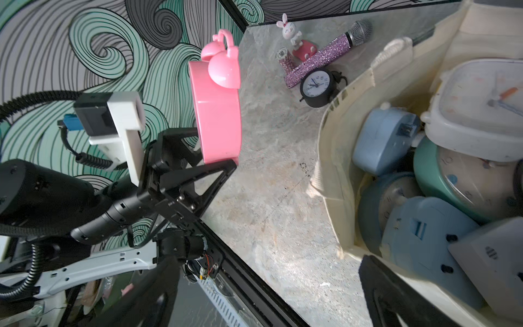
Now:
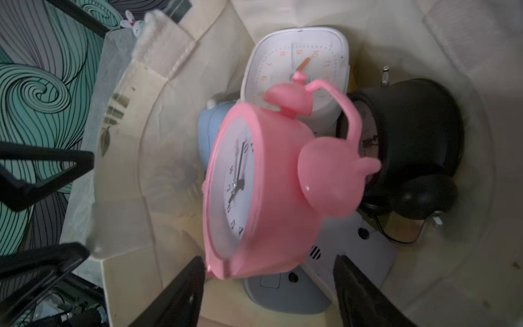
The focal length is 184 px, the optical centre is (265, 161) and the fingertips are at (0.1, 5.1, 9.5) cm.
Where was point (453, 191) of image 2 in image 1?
out of view
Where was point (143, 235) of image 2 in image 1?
[338, 192]
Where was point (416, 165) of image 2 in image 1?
out of view
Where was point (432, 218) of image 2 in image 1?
out of view
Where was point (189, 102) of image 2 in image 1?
[369, 102]
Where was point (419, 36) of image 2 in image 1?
out of view
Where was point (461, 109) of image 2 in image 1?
out of view
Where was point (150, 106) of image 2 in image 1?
[352, 101]
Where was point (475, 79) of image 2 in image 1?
out of view
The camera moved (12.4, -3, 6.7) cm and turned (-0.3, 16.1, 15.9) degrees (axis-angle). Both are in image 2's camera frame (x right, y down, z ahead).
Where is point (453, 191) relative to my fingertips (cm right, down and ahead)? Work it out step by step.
Match in image 1: out of view, so can't triangulate
Depth ≈ 9.7 cm
Right of the camera = (x − centre x) × depth ÷ focal length = (453 − 265) × 9.7 ÷ 184 = 9.9 cm
Down from the camera = (y − centre y) × depth ÷ focal length = (191 − 161) × 9.7 ÷ 184 = 1.6 cm
From the fingertips = (right, down, depth) − fingertips = (9.9, 1.6, 9.7) − (0.1, 5.1, 9.5) = (9.8, -3.5, 0.2) cm
Would the fingertips close on that exact spot? no
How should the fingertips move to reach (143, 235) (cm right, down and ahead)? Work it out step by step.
Match in image 1: (338, 192)
Lens distortion: small
Corrected for the turn = (338, 192) rotated by (0.3, -16.1, -15.9) degrees = (288, 176)
Parallax in x = 288 − 143 = 145 px
Pixels from centre = 288 − 265 = 23 px
Depth = (focal length × move right − pixels from centre × move ahead) ÷ parallax = (184 × 12.4 − 23 × 6.7) ÷ 145 = (2281.6 − 154.1) ÷ 145 = 2127.5 ÷ 145 = 14.7 cm
Right of the camera ≈ -9.8 cm
Down from the camera ≈ 5.5 cm
From the fingertips = (right, down, depth) − fingertips = (-9.8, 5.5, 14.7) − (0.1, 5.1, 9.5) = (-9.9, 0.4, 5.2) cm
Would the fingertips close on that exact spot? no
